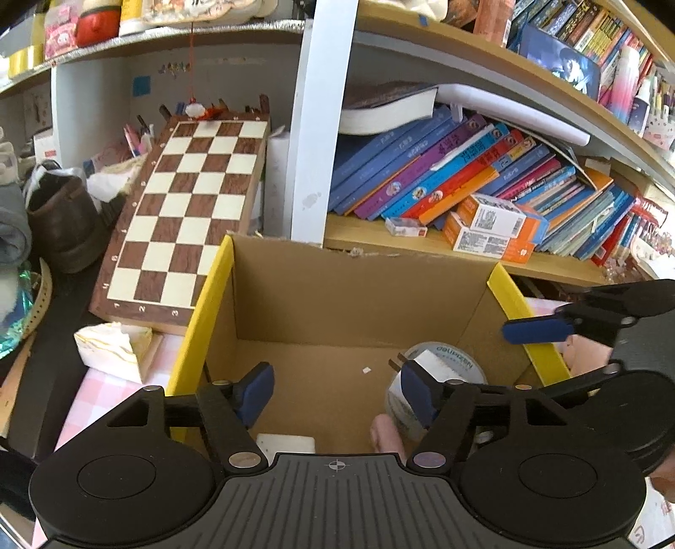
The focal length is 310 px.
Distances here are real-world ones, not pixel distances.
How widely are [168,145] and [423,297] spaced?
0.34 meters

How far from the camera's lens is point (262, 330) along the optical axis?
0.29 meters

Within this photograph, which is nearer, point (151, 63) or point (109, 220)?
point (109, 220)

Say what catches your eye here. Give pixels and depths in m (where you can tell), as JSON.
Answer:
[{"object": "tissue pack", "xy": [112, 348], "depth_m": 0.219}, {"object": "cardboard box", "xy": [359, 291], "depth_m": 0.265}, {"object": "chessboard", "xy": [185, 210], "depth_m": 0.289}, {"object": "pink checked cloth", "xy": [97, 400], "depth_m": 0.209}, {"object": "white plug adapter", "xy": [430, 362]}, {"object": "brown shoe", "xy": [63, 220]}]

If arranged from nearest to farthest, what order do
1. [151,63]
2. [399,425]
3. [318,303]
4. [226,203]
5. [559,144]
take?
[399,425] → [318,303] → [226,203] → [559,144] → [151,63]

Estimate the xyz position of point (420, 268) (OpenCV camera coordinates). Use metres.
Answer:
(0.068, -0.019, 0.255)

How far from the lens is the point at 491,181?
0.42 meters

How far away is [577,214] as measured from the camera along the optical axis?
44.9 cm

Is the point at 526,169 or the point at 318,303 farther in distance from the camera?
the point at 526,169

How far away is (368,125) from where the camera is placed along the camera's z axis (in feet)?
1.07

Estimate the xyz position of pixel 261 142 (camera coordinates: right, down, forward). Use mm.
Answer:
(-92, -176, 337)

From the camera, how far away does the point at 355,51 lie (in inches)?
17.76

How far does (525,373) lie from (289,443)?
181 millimetres

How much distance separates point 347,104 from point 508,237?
29.2 cm

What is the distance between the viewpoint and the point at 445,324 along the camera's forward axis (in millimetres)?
297

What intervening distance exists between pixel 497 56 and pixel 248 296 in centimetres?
37.1

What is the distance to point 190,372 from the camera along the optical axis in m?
0.14

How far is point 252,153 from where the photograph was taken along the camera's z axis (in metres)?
0.33
